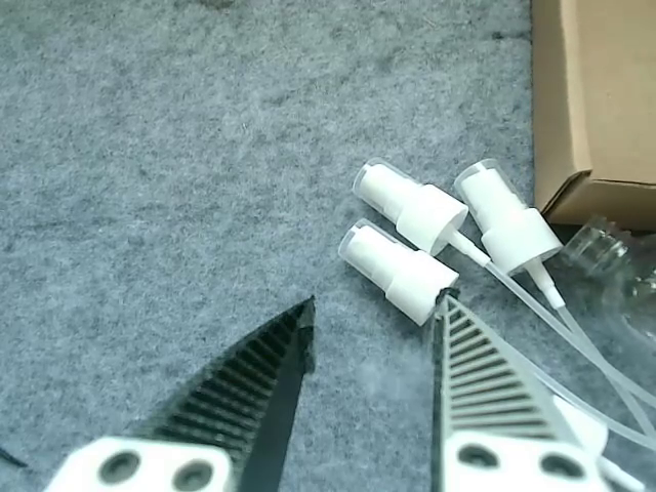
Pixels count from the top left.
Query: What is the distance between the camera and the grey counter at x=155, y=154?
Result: Around 21.2 cm.
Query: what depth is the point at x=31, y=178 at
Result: Around 21.8 cm.
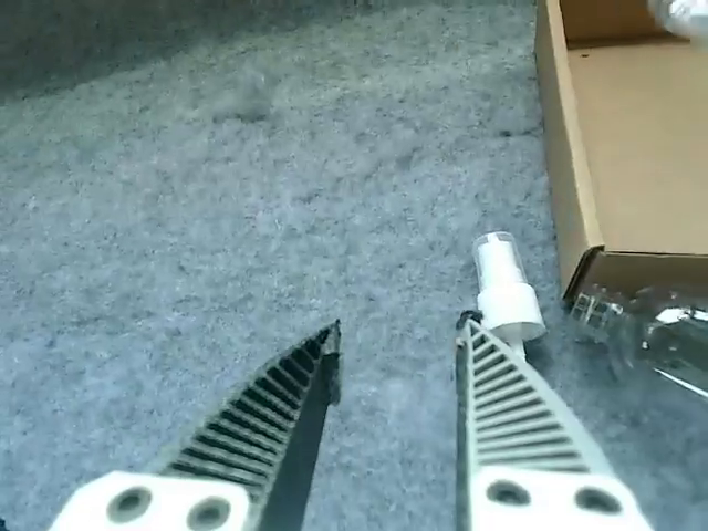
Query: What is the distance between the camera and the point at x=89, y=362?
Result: Around 22.7 cm.
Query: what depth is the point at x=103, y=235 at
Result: Around 26.0 cm.
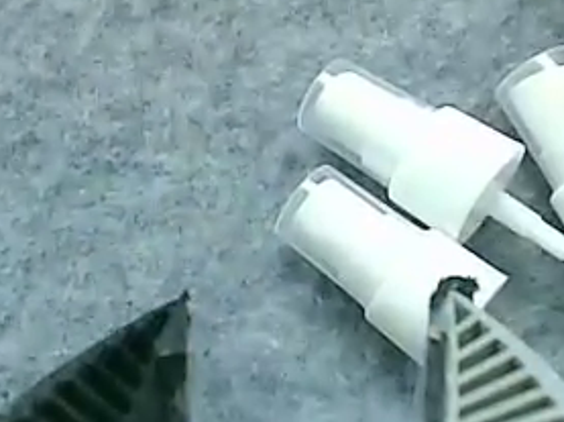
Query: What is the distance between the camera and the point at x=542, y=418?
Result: Around 10.3 cm.
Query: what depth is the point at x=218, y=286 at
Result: Around 19.0 cm.
